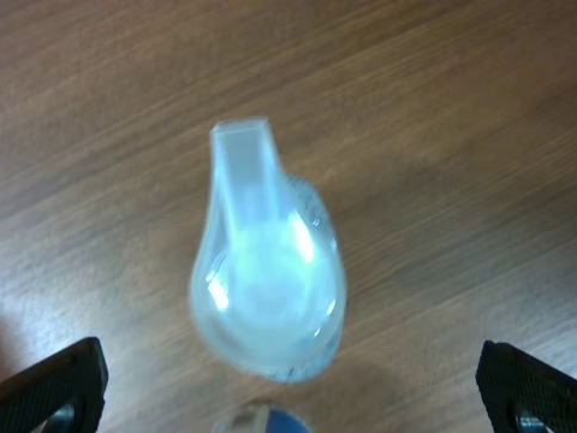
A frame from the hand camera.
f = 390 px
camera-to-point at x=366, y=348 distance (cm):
24.7
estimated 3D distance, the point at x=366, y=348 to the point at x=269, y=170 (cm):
13.0
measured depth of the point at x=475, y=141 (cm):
25.7
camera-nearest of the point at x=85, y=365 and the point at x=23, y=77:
point at x=85, y=365
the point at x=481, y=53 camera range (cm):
26.3
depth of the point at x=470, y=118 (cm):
25.9
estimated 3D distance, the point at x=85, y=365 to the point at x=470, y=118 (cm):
26.0
